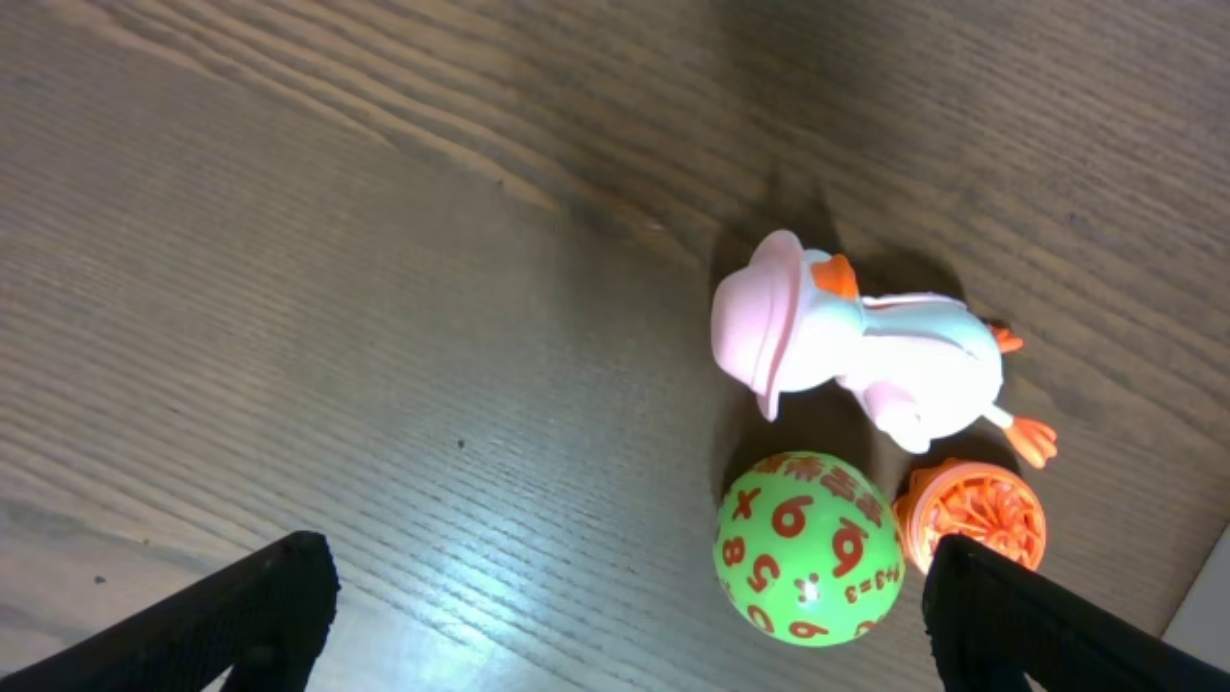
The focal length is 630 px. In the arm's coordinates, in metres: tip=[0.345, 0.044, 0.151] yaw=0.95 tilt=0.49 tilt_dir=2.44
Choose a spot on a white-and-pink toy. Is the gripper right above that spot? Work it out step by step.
White-and-pink toy: pixel (908, 348)
Where the gripper would land: (599, 441)
Error right in the image ≈ 0.106 m
Error up in the image ≈ 0.038 m
Image right, in the arm's axes = (cos(yaw), sin(yaw)) = (cos(0.95), sin(0.95)) = (0.582, 0.813)
Image up, in the arm's axes = (-sin(yaw), cos(yaw)) = (-0.813, 0.582)
Move = error right × image right + error up × image up = 0.106 × (0.582, 0.813) + 0.038 × (-0.813, 0.582) = (0.031, 0.108) m
Target = tip + move = (0.345, 0.044) + (0.031, 0.108) = (0.376, 0.152) m
Distance to move = √(0.031² + 0.108²) = 0.112 m
Lined up (within 0.02 m)? 0.112 ≥ 0.02, so no
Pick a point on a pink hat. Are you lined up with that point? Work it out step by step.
Pink hat: pixel (754, 320)
Where the gripper would land: (599, 441)
Error right in the image ≈ 0.052 m
Error up in the image ≈ 0.047 m
Image right, in the arm's axes = (cos(yaw), sin(yaw)) = (cos(0.95), sin(0.95)) = (0.582, 0.813)
Image up, in the arm's axes = (-sin(yaw), cos(yaw)) = (-0.813, 0.582)
Move = error right × image right + error up × image up = 0.052 × (0.582, 0.813) + 0.047 × (-0.813, 0.582) = (-0.008, 0.070) m
Target = tip + move = (0.345, 0.044) + (-0.008, 0.070) = (0.337, 0.114) m
Distance to move = √((-0.008)² + 0.070²) = 0.070 m
Lined up (within 0.02 m)? 0.070 ≥ 0.02, so no
